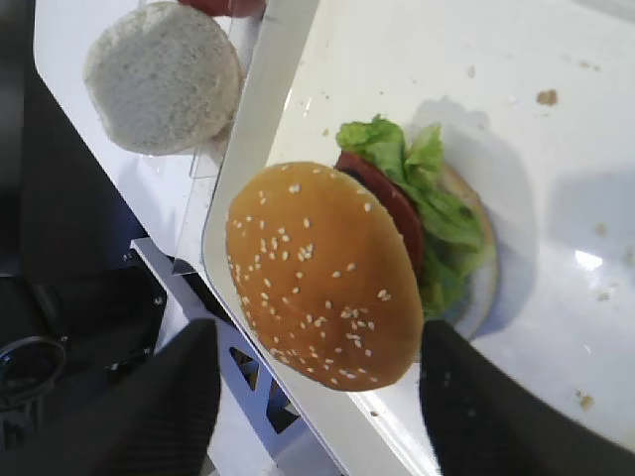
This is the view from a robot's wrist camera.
In the gripper's frame, the meat patty located at [351, 164] sits relative to its pointing line, up or down, at 2.8 cm up.
Along the gripper's pointing direction, the meat patty located at [351, 164] lies ahead of the fingertips by 8.1 cm.
